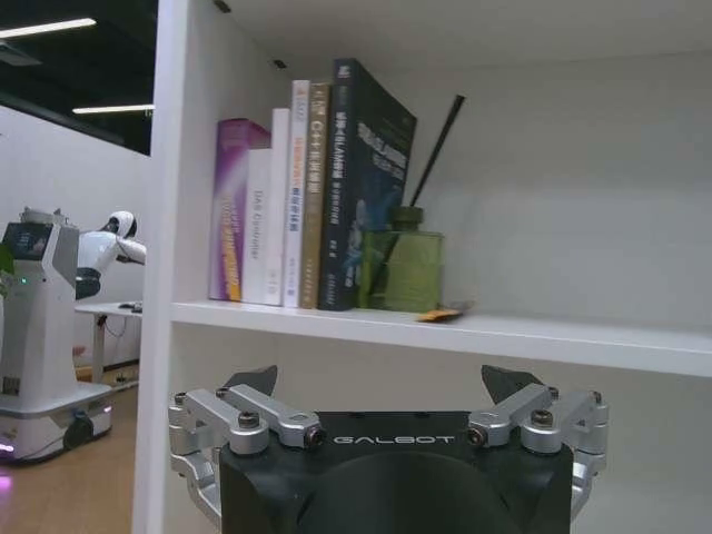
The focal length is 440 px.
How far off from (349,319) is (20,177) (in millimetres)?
3898

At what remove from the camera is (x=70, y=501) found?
6.329 ft

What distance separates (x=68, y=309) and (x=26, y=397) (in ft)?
1.57

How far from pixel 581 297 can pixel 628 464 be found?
210mm

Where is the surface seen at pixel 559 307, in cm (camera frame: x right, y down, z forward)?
(25.5, 4.4, 54.8)

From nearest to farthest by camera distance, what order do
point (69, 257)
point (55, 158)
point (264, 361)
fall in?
point (264, 361) < point (69, 257) < point (55, 158)

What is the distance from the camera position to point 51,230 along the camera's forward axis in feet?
7.42

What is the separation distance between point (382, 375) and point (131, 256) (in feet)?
8.45

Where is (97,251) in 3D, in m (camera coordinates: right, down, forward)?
(-1.572, -0.125, 2.635)

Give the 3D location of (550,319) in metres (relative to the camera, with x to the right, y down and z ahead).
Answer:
(0.215, 0.053, 0.484)

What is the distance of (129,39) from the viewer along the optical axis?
17.092 ft

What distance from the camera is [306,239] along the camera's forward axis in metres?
0.45

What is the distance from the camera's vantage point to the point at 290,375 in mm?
651

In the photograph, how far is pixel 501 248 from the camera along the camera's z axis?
56.8 cm

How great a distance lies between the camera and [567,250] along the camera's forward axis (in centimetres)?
54.5

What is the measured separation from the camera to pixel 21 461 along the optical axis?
86.47 inches

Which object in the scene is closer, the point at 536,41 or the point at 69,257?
the point at 536,41

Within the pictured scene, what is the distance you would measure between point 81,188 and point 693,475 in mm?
4333

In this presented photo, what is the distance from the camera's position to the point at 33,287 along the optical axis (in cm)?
223.1

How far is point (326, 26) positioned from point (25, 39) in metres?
6.81

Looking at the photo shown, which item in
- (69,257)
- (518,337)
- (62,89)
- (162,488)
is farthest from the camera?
(62,89)

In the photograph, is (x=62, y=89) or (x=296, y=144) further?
(x=62, y=89)

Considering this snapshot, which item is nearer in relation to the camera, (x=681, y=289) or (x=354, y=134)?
(x=354, y=134)
